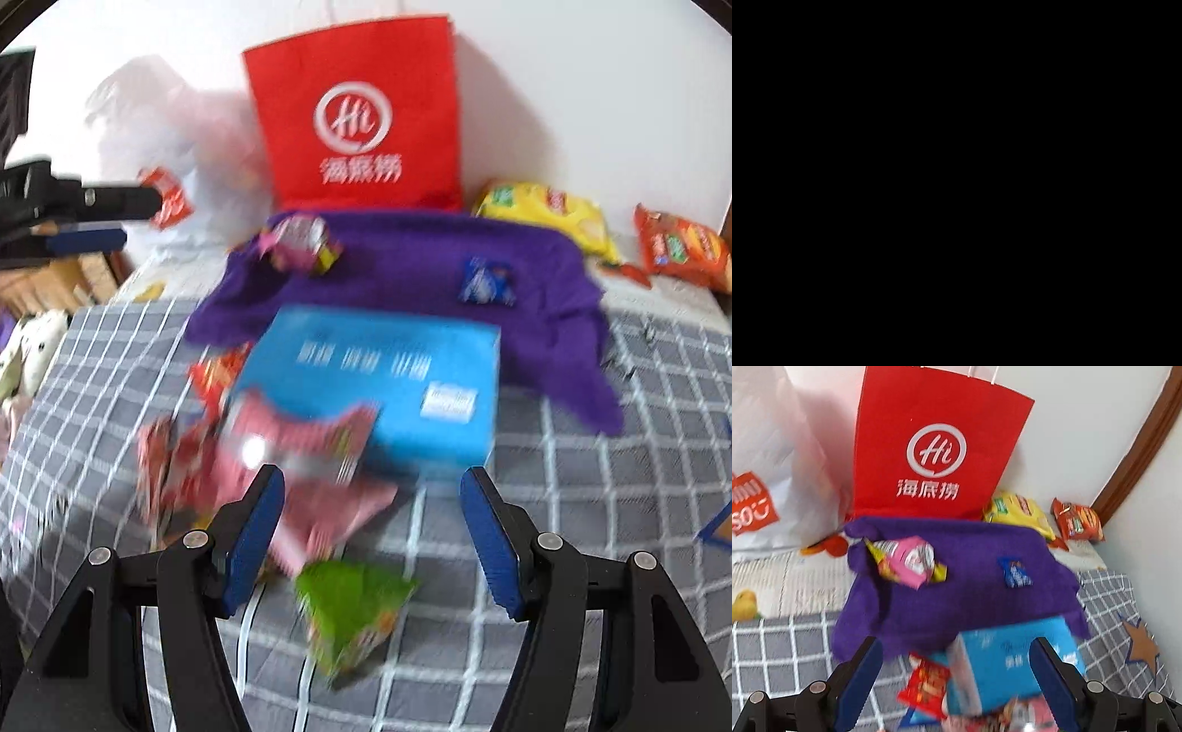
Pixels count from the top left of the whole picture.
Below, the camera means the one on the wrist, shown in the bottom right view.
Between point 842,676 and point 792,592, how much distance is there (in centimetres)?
25.6

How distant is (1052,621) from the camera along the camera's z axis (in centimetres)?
26.9

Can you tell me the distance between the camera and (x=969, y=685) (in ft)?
0.660

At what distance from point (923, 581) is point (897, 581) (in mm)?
70

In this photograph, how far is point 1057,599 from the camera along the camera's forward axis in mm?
363

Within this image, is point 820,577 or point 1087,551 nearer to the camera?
point 820,577

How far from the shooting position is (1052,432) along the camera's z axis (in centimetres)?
44.0

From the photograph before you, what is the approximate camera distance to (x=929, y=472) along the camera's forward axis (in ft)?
1.085

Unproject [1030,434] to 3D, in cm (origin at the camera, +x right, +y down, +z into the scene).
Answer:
(15.4, -24.6, 43.6)

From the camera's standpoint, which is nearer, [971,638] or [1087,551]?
[971,638]

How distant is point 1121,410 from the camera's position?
0.403 metres

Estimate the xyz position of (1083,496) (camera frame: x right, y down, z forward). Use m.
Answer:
(0.384, -0.170, 0.629)

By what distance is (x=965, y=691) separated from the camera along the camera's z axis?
0.687ft

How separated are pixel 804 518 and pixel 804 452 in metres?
0.095

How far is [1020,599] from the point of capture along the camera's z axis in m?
0.354

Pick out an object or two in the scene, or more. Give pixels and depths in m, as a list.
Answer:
- yellow packet [1020, 513]: 0.481 m
- purple cloth [960, 581]: 0.349 m
- small blue packet [1015, 573]: 0.375 m
- blue box [1017, 667]: 0.211 m
- pink packet [907, 559]: 0.263 m
- orange packet [1077, 520]: 0.568 m

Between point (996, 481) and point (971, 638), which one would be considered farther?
point (996, 481)

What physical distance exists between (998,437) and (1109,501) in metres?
0.512
